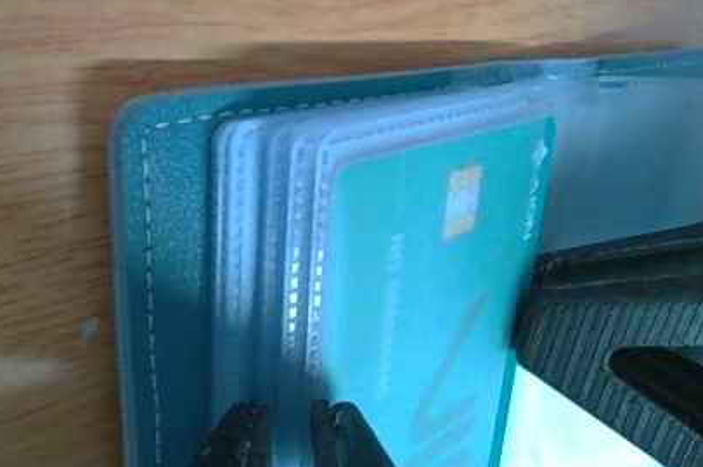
Relative to the hand, does the teal card near (435,232) fall on the left or right?

right

What advance is still needed to bring the fingertips level with the teal card near (435,232)?

1.8 centimeters

